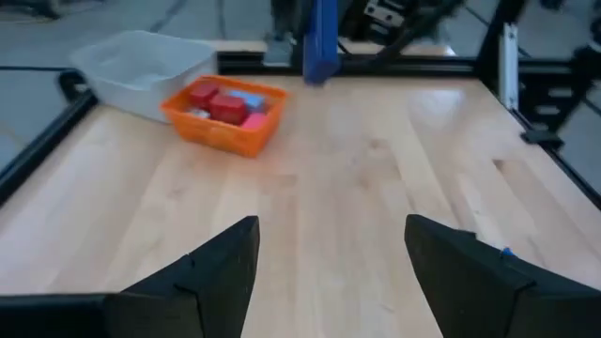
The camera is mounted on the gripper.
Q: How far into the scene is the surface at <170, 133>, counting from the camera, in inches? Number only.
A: 18.3
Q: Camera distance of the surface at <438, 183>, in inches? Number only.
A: 15.6
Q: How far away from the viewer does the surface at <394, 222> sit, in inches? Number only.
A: 13.8
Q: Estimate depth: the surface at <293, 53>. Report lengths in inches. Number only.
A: 24.0
